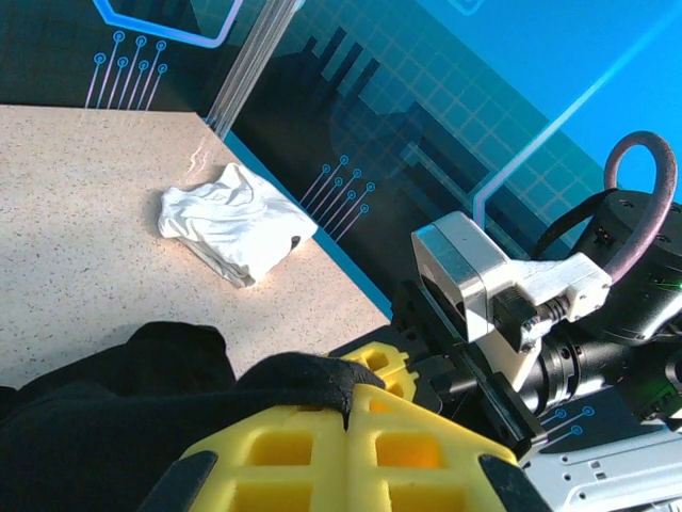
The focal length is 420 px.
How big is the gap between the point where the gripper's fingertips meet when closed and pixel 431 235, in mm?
98

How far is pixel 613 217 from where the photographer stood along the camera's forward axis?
7.60 inches

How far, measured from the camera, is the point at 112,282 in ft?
1.539

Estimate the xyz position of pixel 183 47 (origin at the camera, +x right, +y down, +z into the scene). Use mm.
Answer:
(-265, -350, 693)

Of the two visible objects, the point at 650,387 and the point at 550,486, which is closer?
the point at 650,387

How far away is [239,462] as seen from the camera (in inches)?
2.41

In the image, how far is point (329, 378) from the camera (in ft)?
0.288

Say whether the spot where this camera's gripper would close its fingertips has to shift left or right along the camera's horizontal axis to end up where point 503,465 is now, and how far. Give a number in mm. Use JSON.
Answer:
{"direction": "right", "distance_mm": 22}

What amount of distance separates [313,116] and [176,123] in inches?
10.07

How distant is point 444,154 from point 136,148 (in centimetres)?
49.8

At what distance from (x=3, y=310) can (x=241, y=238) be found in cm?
27.3

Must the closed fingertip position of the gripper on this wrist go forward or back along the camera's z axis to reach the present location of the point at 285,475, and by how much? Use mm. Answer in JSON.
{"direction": "back", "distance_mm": 35}

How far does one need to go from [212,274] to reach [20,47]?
1.212ft

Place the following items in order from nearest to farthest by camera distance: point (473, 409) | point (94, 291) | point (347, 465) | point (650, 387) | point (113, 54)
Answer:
point (347, 465), point (473, 409), point (650, 387), point (94, 291), point (113, 54)

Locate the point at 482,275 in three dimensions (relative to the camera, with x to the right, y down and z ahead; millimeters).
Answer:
(52, 7, 152)

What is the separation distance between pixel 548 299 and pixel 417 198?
59.9 centimetres

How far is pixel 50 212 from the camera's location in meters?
0.481

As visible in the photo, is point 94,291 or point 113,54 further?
point 113,54

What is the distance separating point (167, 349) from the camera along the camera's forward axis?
1.284 feet

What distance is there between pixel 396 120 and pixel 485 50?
0.171 meters

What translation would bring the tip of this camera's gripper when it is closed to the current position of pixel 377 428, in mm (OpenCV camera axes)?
(5, -5, -22)

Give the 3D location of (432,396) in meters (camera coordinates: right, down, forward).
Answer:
(0.040, 0.061, 0.181)

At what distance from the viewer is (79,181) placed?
1.765ft

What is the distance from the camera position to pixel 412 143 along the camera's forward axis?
2.341ft

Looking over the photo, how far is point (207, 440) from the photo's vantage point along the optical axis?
67 millimetres

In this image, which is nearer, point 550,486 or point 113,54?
point 550,486

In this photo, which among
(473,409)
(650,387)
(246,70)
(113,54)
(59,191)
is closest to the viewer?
(473,409)
